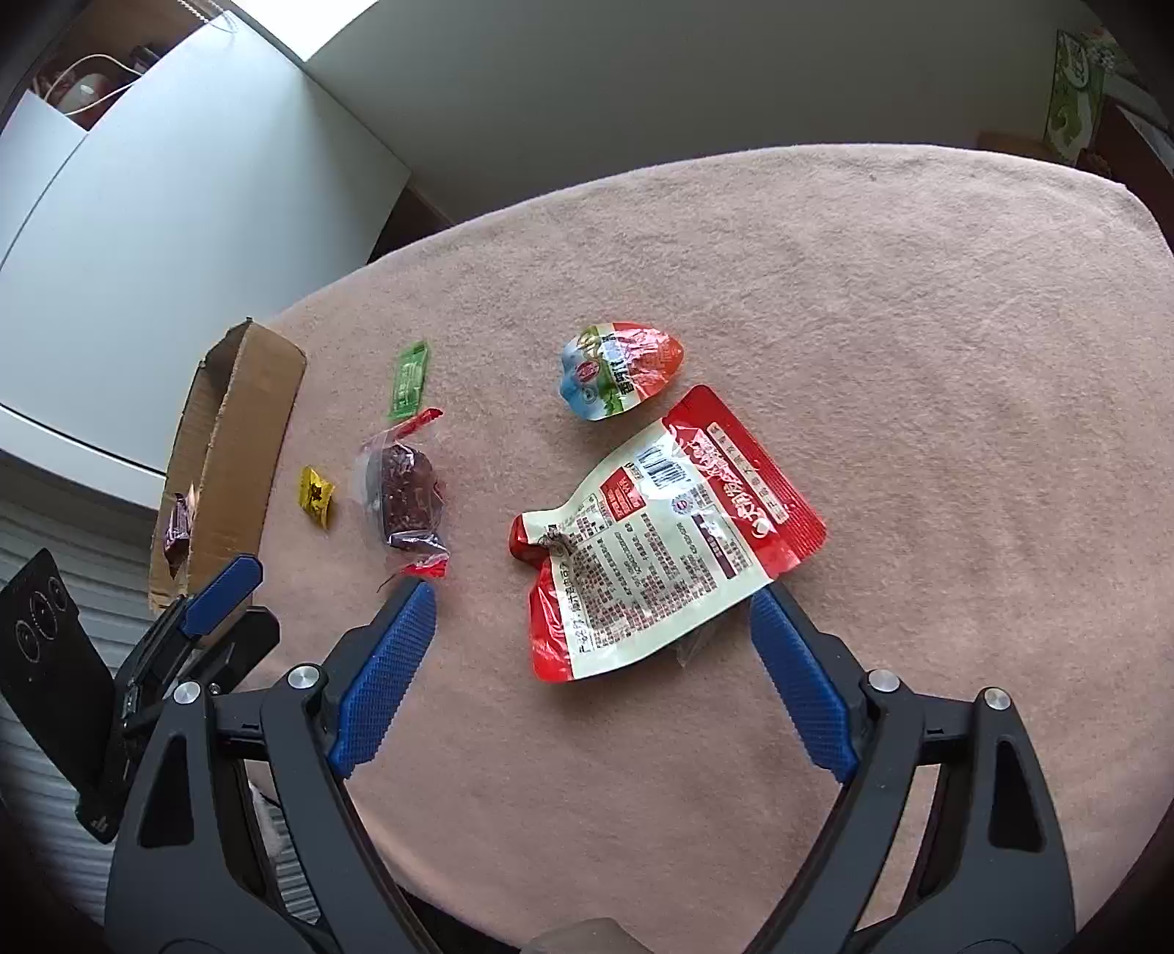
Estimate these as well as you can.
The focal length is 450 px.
Between the box at (234, 419) and the red-ended snack packet at (687, 518), the one lying at greater depth is the box.
The actual length of the red-ended snack packet at (687, 518) is close to 10 cm.
